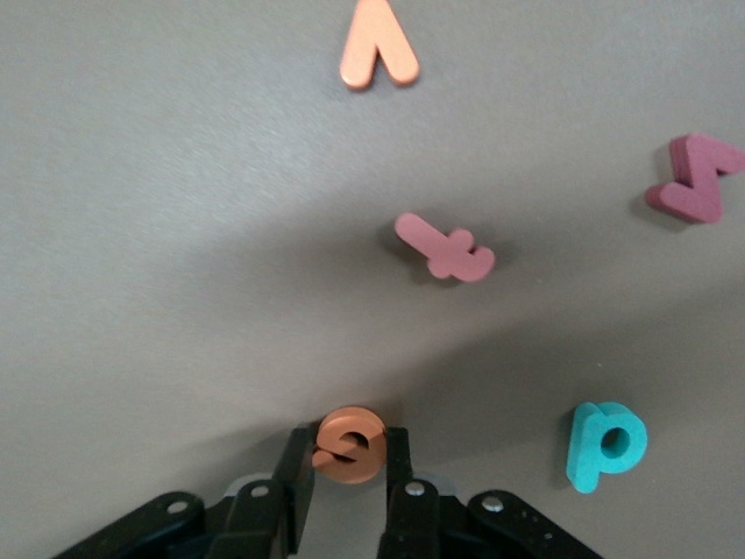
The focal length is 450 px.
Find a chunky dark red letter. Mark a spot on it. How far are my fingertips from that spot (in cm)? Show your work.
Where the fingertips would meet: at (347, 455), depth ≈ 16.4 cm
Chunky dark red letter: at (696, 177), depth ≈ 14.2 cm
Forward = object depth - fingertip depth = 14.2 - 16.4 = -2.2 cm
Right of the fingertips ≈ 11.2 cm
Down from the fingertips ≈ -9.6 cm
Straight-line distance = √(forward² + right² + down²) = √((-2.2)² + 11.2² + (-9.6)²) = 14.9 cm
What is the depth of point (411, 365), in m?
0.16
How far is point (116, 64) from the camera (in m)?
0.14
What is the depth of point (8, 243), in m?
0.14
